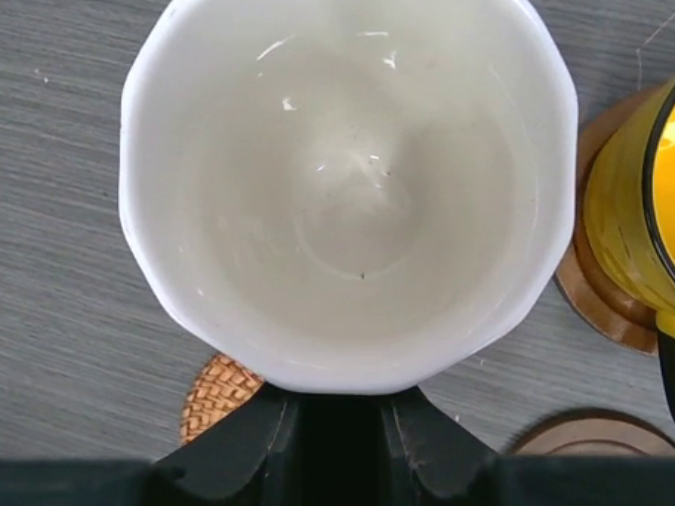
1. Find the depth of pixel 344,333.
About 117 mm from the camera.
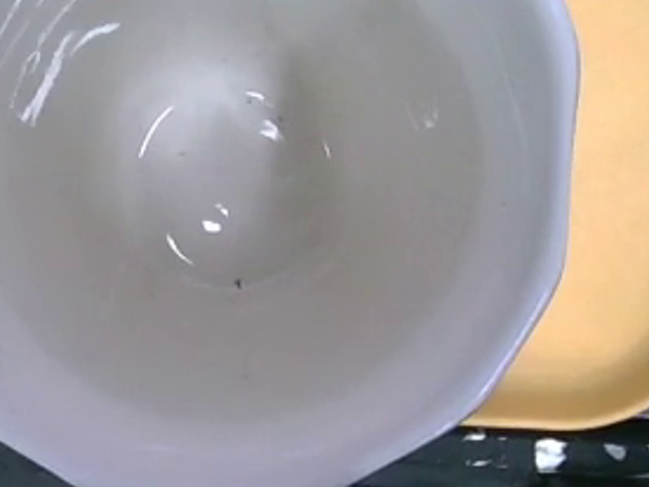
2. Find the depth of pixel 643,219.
About 223 mm from the camera.
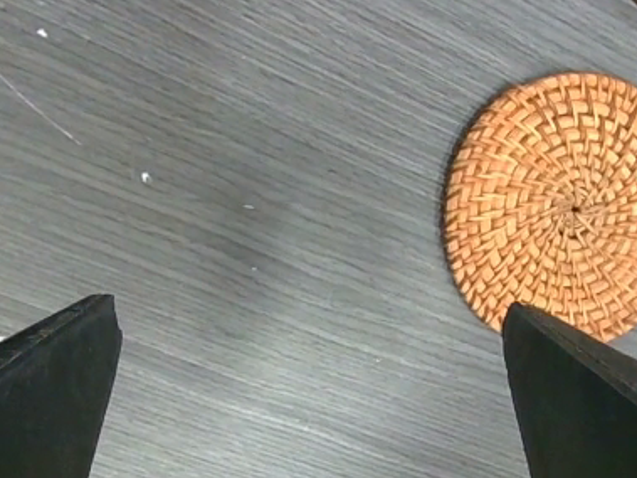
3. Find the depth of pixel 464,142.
About 238 mm from the camera.
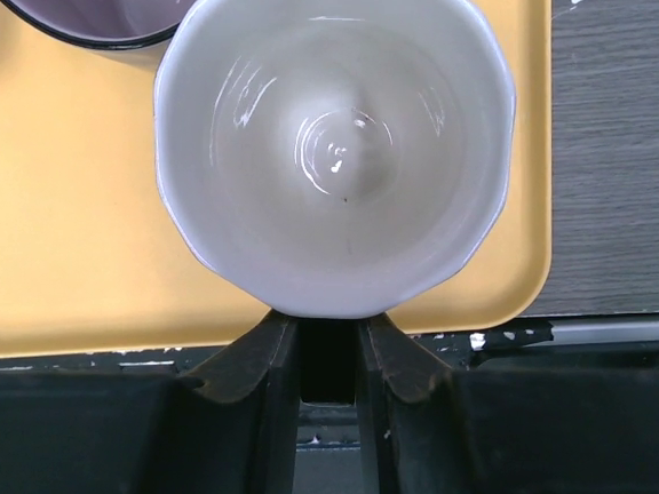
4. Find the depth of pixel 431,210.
About 119 mm from the camera.
